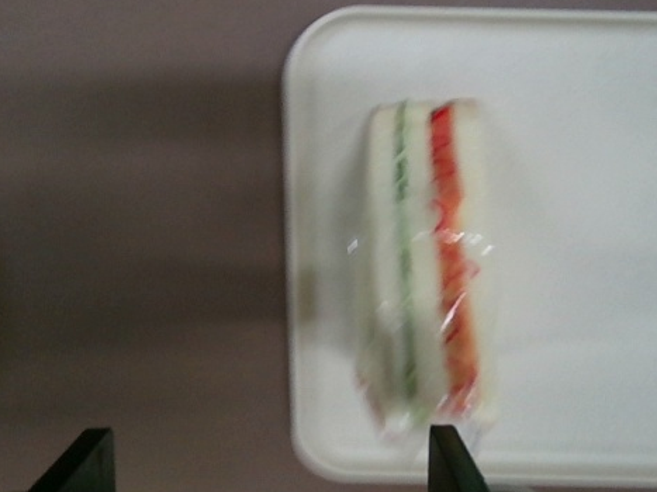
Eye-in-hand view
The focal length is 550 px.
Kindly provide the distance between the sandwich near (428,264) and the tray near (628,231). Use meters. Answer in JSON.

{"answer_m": 0.135}

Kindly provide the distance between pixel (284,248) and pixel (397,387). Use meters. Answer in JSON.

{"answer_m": 0.108}

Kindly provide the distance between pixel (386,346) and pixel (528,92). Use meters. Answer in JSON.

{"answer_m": 0.141}

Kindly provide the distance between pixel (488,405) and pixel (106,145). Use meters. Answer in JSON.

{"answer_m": 0.222}

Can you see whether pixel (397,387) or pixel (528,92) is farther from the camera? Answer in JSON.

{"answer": "pixel (528,92)"}

